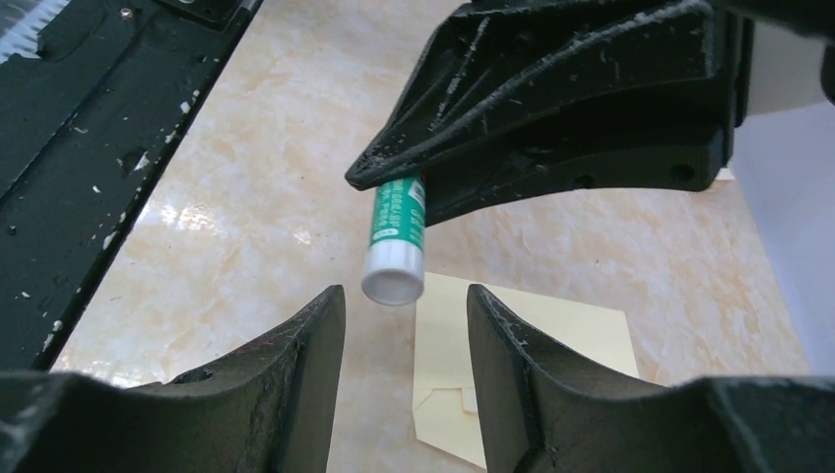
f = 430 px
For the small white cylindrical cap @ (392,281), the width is 0.018 meters.
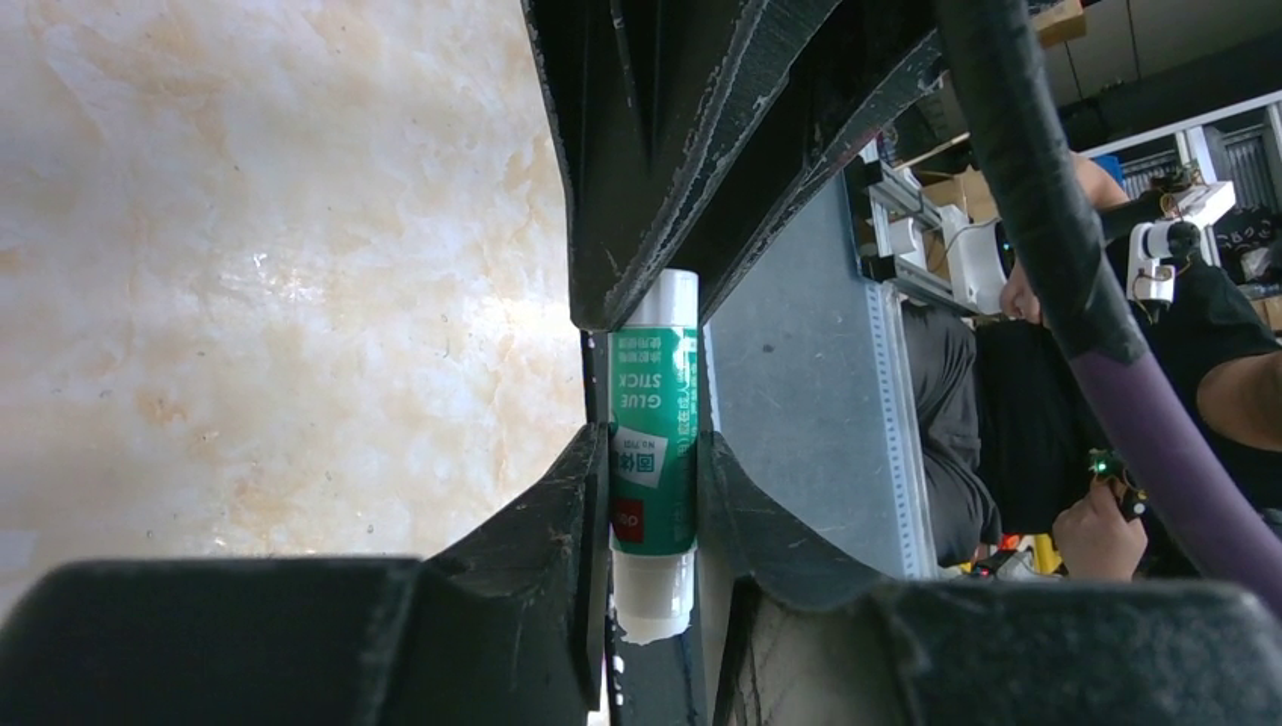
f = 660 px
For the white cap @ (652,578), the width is 0.017 meters.
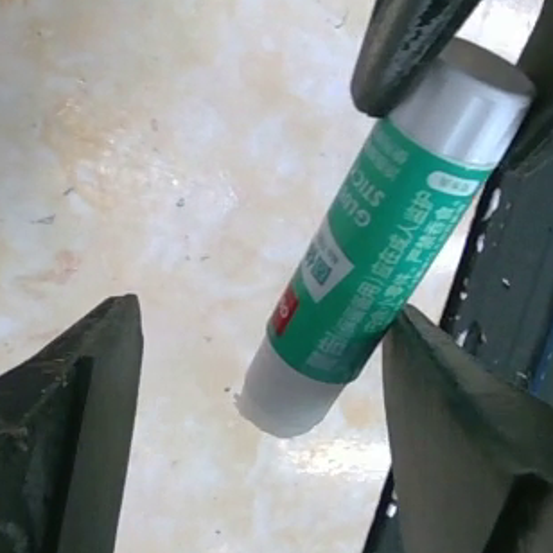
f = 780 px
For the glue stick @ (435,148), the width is 0.018 meters.
